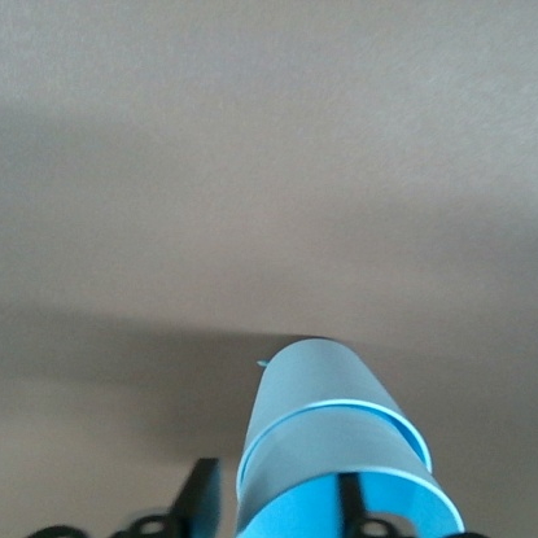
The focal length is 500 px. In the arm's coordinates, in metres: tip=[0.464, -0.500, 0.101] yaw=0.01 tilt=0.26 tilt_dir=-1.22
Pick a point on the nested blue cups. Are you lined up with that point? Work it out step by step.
Nested blue cups: pixel (328, 486)
Where the gripper would land: (275, 506)
Error right in the picture ≈ 0.017 m
Error up in the picture ≈ 0.013 m
Picture right, in the arm's axes = (cos(yaw), sin(yaw)) = (cos(0.01), sin(0.01)) = (1.000, 0.010)
Picture up, in the arm's axes = (-sin(yaw), cos(yaw)) = (-0.010, 1.000)
Move = error right × picture right + error up × picture up = 0.017 × (1.000, 0.010) + 0.013 × (-0.010, 1.000) = (0.017, 0.013) m
Target = tip + move = (0.464, -0.500) + (0.017, 0.013) = (0.481, -0.487) m
Length of the move = √(0.017² + 0.013²) = 0.021 m
Lined up (within 0.02 m)? 0.021 ≥ 0.02, so no
